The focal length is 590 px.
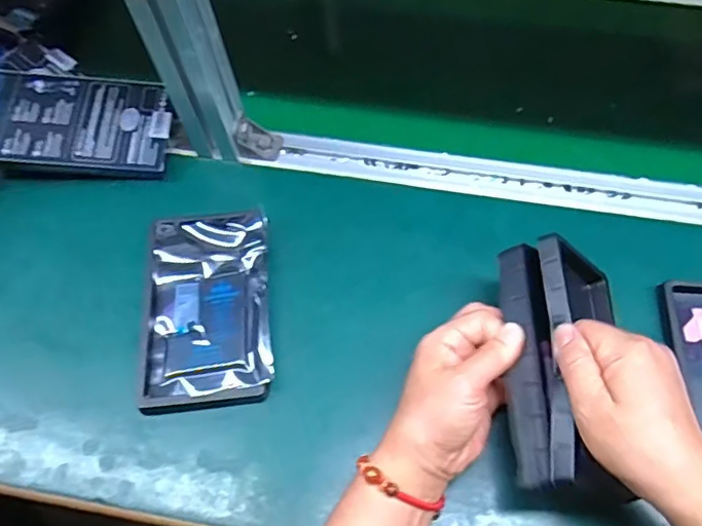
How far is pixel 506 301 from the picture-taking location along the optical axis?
0.398 meters

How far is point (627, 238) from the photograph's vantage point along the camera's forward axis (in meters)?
0.490

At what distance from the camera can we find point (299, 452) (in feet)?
1.388

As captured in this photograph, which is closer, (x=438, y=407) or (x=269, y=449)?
(x=438, y=407)

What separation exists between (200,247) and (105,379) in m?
0.125

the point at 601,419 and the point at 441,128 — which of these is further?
the point at 441,128

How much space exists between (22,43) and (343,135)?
0.321 m

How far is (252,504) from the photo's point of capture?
1.321 ft

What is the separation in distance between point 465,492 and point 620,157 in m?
0.326

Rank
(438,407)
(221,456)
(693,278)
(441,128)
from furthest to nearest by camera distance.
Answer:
(441,128) > (693,278) > (221,456) > (438,407)

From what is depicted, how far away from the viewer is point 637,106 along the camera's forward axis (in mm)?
979

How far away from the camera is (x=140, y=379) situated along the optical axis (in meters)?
0.444

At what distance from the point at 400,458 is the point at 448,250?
0.644 ft

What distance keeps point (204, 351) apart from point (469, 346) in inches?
7.89

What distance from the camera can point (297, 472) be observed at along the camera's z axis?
0.416m

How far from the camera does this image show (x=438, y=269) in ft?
1.601

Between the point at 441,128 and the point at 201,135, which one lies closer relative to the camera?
the point at 201,135

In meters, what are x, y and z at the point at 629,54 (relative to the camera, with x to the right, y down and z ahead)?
(0.449, -0.336, 0.935)

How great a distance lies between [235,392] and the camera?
1.414 ft

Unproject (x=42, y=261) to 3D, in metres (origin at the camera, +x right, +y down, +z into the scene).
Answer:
(-0.258, -0.001, 0.510)

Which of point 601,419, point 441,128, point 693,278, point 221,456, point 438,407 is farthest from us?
point 441,128

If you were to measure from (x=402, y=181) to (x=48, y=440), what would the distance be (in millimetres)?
346

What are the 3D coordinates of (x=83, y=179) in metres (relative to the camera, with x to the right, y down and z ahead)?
(-0.235, -0.074, 0.536)
